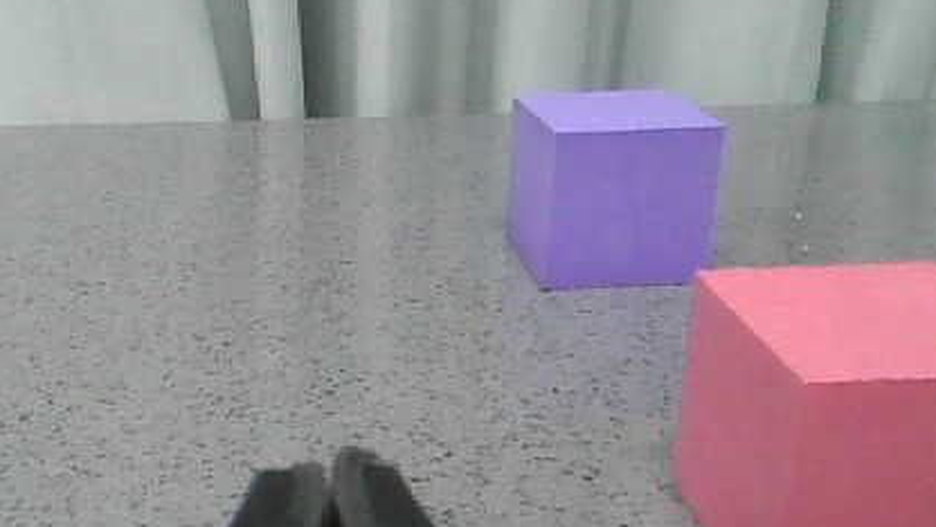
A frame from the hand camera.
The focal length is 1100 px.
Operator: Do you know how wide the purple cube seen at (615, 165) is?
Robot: 7.9cm
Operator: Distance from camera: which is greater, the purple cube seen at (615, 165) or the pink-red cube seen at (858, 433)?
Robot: The purple cube
